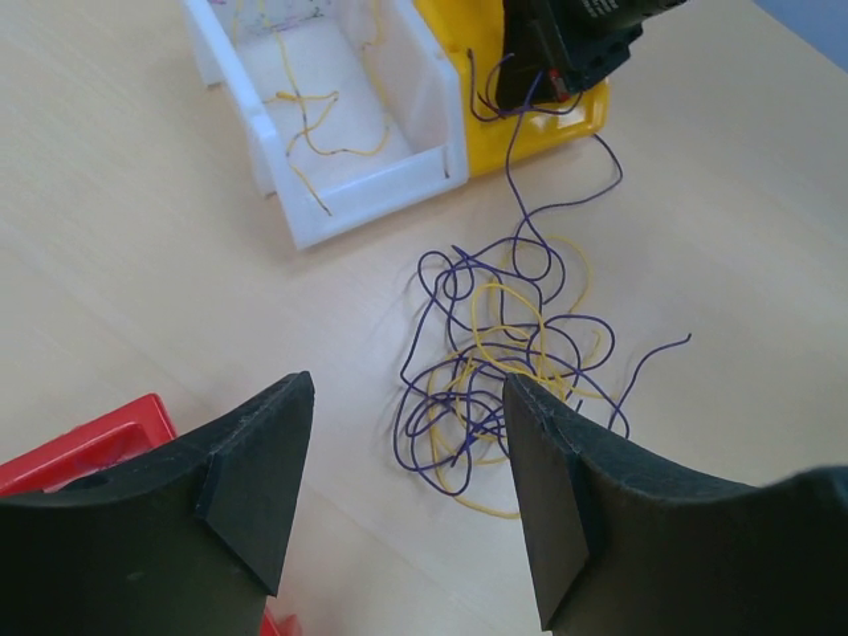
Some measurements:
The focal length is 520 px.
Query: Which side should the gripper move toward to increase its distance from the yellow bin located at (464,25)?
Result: left
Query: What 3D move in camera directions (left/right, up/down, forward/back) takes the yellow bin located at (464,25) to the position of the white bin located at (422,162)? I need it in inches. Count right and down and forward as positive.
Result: [-1.0, 3.5, -0.2]
